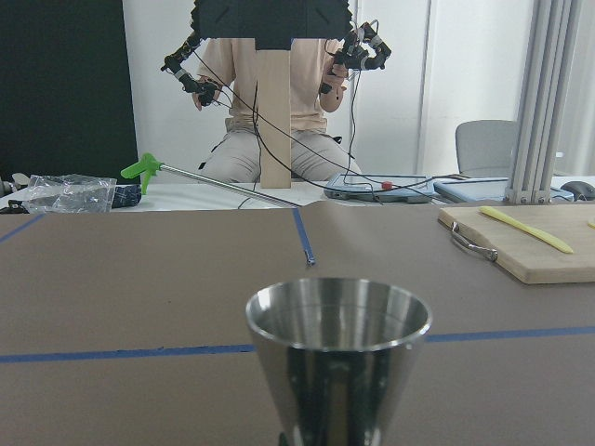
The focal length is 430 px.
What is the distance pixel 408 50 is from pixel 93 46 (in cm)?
172.7

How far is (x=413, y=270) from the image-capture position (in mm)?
475

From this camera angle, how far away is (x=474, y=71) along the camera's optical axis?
2599mm

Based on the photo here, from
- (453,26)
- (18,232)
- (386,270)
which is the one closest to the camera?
(386,270)

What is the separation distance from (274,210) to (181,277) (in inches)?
10.85

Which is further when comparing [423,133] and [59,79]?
[423,133]

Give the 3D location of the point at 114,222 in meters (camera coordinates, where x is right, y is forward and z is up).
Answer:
(-0.274, 0.647, 0.004)

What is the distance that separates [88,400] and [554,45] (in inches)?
29.31

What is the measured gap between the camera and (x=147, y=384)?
29.5cm

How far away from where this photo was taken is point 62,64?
222.5cm

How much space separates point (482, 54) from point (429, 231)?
240.9cm

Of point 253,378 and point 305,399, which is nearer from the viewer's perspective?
point 305,399

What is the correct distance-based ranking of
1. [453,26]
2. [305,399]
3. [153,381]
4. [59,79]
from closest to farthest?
[305,399] < [153,381] < [59,79] < [453,26]

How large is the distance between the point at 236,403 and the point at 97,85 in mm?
2406

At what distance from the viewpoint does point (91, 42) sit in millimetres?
2217

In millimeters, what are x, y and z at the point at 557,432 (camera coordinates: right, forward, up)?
(152, 252, -122)

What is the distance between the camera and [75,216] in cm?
67.5

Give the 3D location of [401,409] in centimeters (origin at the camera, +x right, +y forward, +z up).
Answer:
(6.5, 27.2, -11.6)

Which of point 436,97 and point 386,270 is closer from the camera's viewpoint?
point 386,270

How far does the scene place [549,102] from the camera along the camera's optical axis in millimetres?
675

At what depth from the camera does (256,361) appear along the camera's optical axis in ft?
1.045

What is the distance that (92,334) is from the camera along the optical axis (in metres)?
0.355

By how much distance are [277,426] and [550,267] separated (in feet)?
1.100
